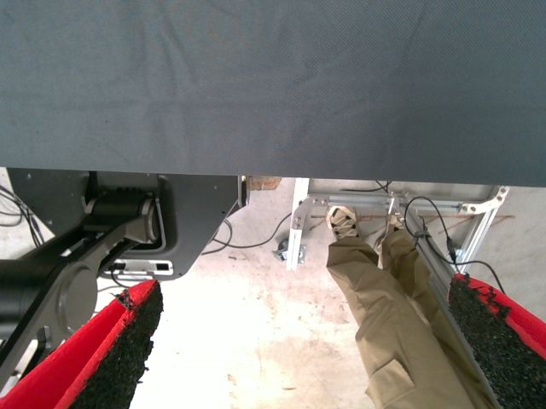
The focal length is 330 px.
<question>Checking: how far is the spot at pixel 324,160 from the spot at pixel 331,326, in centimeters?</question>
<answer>169.0 cm</answer>
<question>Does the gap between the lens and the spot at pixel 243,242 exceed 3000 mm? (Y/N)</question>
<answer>N</answer>
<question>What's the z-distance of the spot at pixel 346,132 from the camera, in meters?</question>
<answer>0.238 m</answer>
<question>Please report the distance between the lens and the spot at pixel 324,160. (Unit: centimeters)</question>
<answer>24.9 cm</answer>
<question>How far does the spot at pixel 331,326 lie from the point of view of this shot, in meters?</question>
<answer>1.760 m</answer>
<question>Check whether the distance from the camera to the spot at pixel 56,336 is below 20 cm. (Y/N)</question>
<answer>N</answer>
